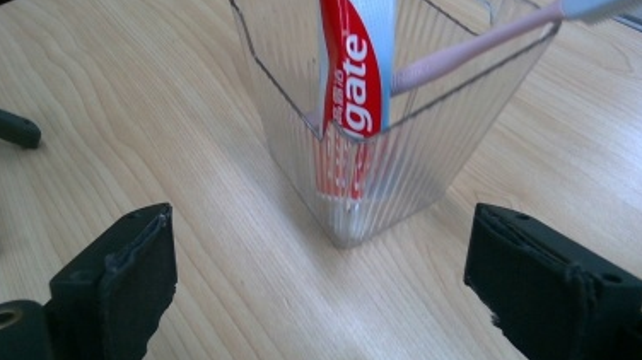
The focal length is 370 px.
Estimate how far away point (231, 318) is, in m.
0.20
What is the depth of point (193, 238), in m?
0.23
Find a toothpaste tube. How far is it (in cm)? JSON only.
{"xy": [357, 17], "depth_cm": 15.0}
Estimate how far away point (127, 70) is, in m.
0.32
